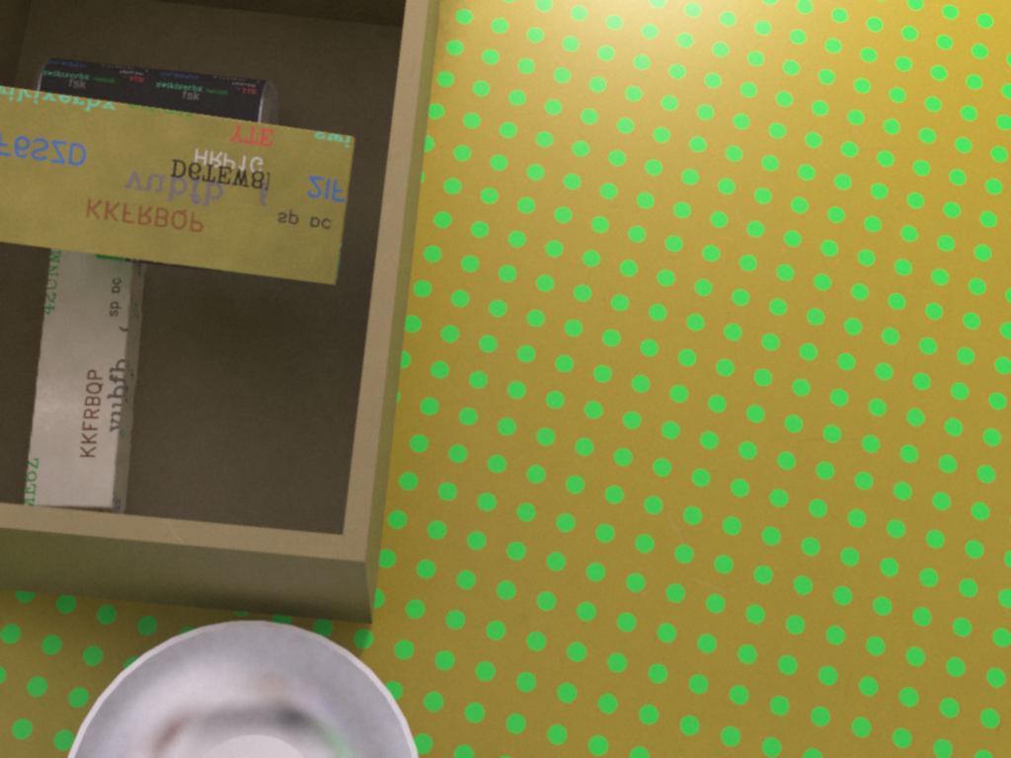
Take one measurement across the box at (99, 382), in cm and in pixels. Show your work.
True size ≈ 5.2 cm
Opposite edges: (38, 376), (135, 386)
Size in pixels = √((135 − 38)² + (386 − 376)²) = 98 px
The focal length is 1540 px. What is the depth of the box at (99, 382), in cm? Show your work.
Depth = focal length × true size ÷ size in pixels = 1540 × 5.2 ÷ 98 = 81.7 cm
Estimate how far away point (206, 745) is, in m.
0.812
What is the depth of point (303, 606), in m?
0.807
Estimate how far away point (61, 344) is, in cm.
83.7
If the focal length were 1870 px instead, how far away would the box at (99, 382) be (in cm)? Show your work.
Depth = focal length × true size ÷ size in pixels = 1870 × 5.2 ÷ 98 = 99.2 cm
